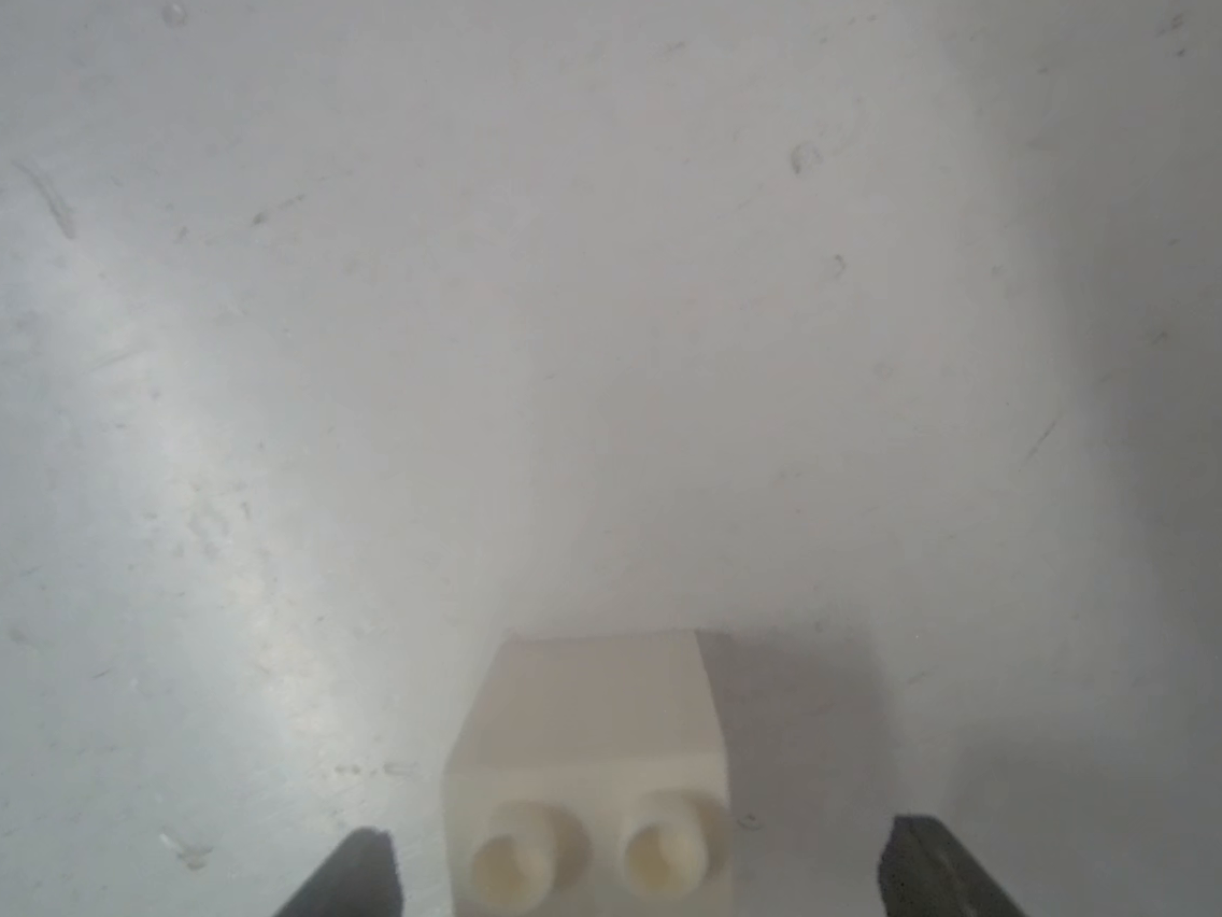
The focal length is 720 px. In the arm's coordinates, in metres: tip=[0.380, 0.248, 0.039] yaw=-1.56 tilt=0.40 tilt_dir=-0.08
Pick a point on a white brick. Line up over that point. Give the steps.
White brick: pixel (594, 859)
Spot straight below the gripper: (600, 844)
Gap right in the image ≈ -0.002 m
Gap up in the image ≈ 0.007 m (measured parallel to the ground, though from here the point appears below the landing spot)
Image right, in the arm's axes = (cos(yaw), sin(yaw)) = (cos(-1.56), sin(-1.56)) = (0.011, -1.000)
Image up, in the arm's axes = (-sin(yaw), cos(yaw)) = (1.000, 0.011)
Move = gap right × image right + gap up × image up = -0.002 × (0.011, -1.000) + 0.007 × (1.000, 0.011) = (0.007, 0.002) m
Goal = tip + move = (0.380, 0.248) + (0.007, 0.002) = (0.387, 0.250) m
Distance to move = √(0.007² + 0.002²) = 0.007 m
Already lined up (within 0.02 m)? 0.007 < 0.02, so yes
